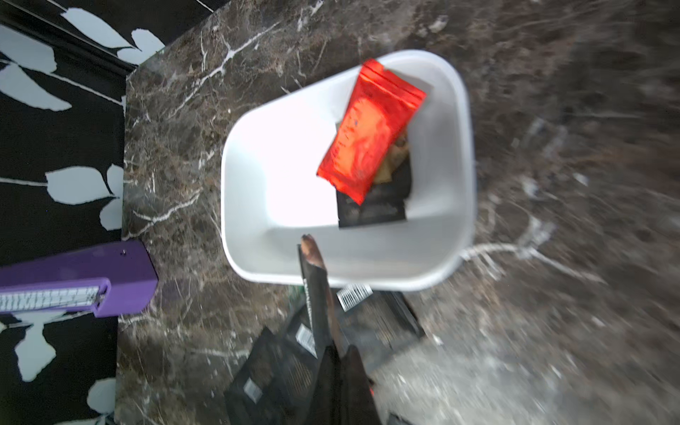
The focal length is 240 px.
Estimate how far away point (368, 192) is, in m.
0.234
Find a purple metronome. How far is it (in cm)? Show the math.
Position in the image: (102, 278)
Edge pixels: (73, 251), (80, 310)
Span in pixels = √((80 − 73)² + (310 − 251)²) = 59 px
Physical span ≈ 9.0 cm
Distance = focal length × physical span ÷ span in pixels = 240 × 9.0 ÷ 59 = 36.6 cm
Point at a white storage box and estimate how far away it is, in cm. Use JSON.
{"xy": [279, 204], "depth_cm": 30.4}
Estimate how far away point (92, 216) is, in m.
0.502
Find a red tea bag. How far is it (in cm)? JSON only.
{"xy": [386, 101], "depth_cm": 19.0}
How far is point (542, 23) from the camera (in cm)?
19.1
